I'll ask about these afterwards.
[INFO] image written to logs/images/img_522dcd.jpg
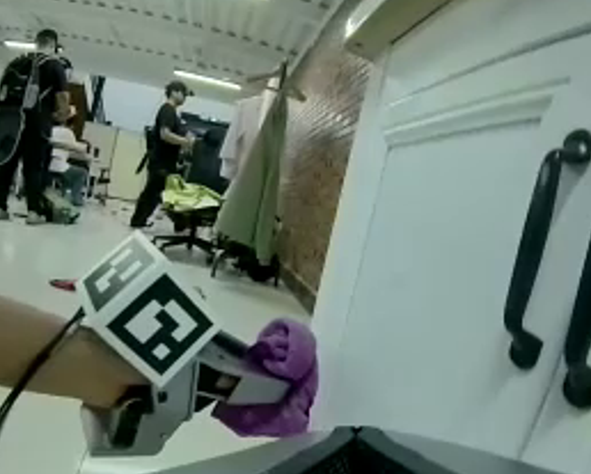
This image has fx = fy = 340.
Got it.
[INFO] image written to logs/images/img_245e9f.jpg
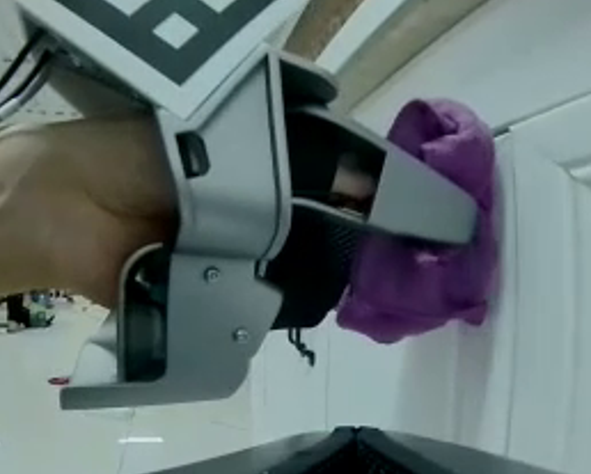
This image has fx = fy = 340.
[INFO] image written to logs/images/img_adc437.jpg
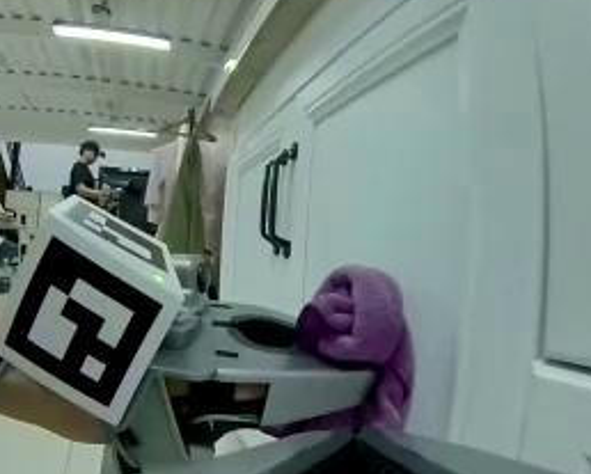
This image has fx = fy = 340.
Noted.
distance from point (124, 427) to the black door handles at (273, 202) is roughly 0.30 m
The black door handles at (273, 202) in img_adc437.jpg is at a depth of 0.40 m.
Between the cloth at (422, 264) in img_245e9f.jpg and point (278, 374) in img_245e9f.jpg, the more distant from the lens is point (278, 374) in img_245e9f.jpg.
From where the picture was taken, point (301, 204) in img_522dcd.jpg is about 2.57 m away.
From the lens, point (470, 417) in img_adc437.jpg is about 0.14 m away.
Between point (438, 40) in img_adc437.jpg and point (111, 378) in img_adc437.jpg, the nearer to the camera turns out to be point (111, 378) in img_adc437.jpg.
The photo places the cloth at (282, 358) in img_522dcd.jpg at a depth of 0.31 m.
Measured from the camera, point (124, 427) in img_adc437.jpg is 0.13 m away.
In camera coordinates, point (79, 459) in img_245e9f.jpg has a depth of 0.92 m.
